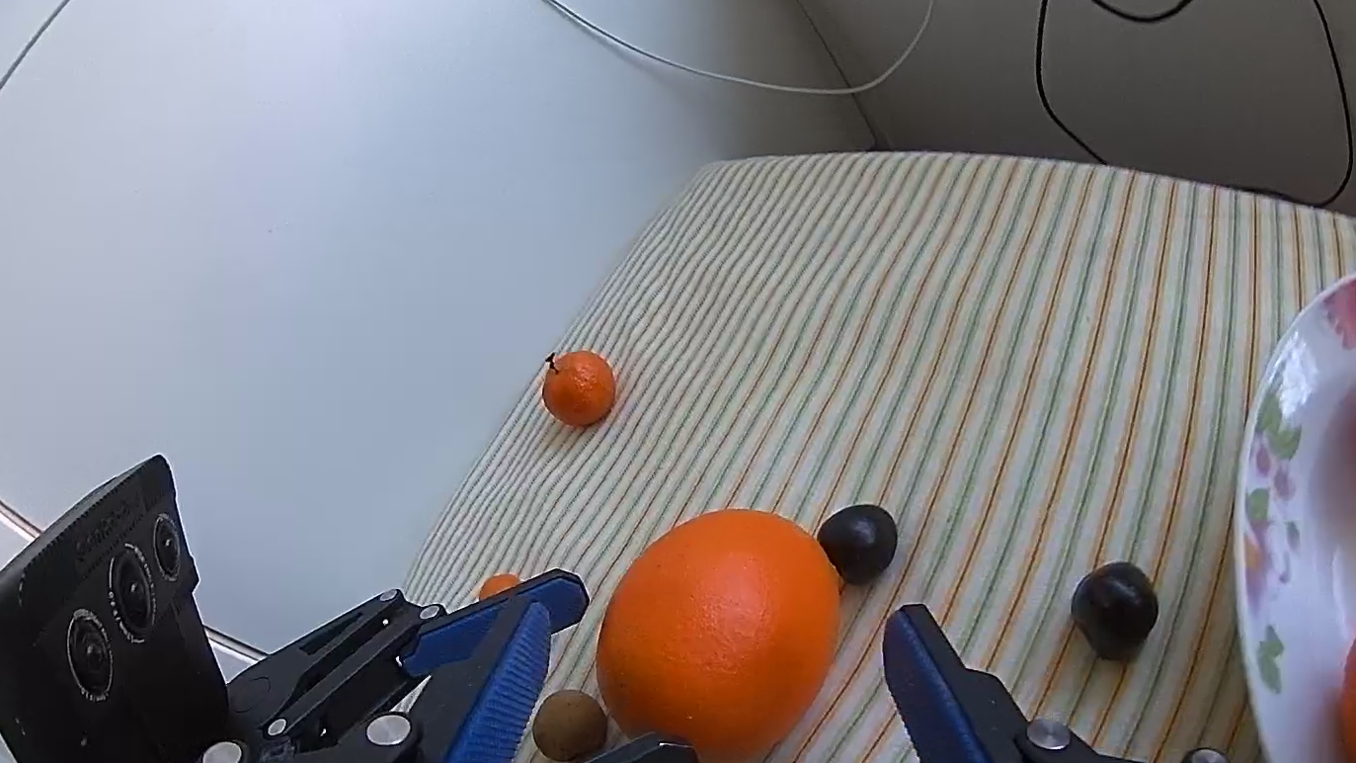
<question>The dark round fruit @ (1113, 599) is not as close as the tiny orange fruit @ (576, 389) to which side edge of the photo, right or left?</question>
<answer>Left</answer>
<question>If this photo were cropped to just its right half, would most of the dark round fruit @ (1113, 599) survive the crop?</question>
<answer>Yes</answer>
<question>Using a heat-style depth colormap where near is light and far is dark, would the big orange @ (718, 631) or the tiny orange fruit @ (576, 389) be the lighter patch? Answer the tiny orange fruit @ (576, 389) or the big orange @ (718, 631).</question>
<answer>The big orange</answer>
